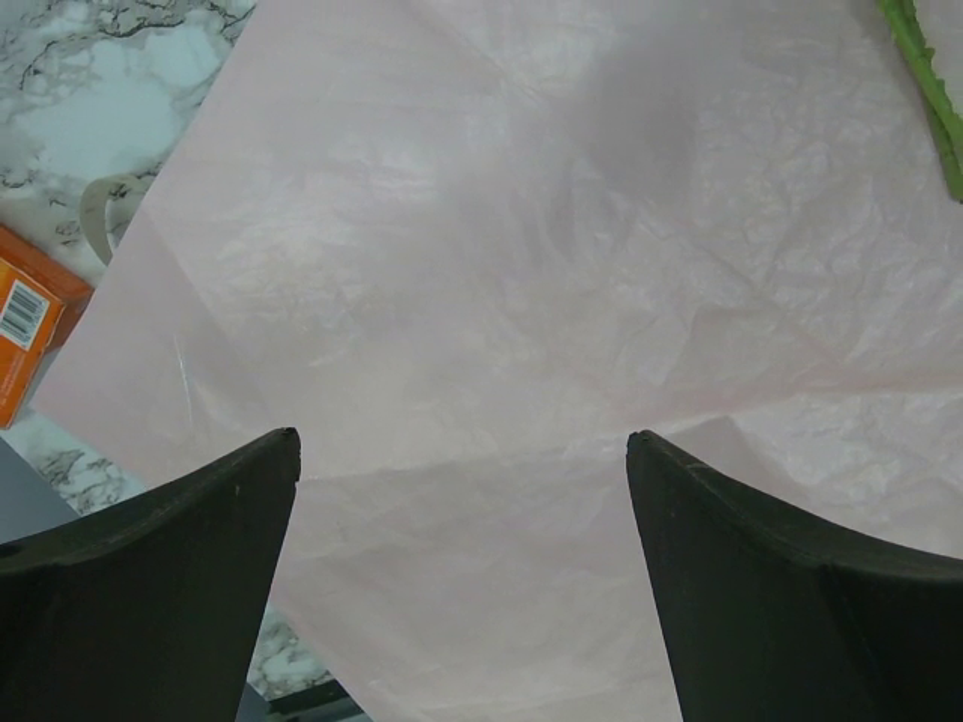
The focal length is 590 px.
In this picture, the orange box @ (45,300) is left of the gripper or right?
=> left
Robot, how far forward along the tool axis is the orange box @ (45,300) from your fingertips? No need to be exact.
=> 0.13 metres
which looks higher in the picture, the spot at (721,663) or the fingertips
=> the fingertips
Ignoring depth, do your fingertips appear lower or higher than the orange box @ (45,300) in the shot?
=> lower
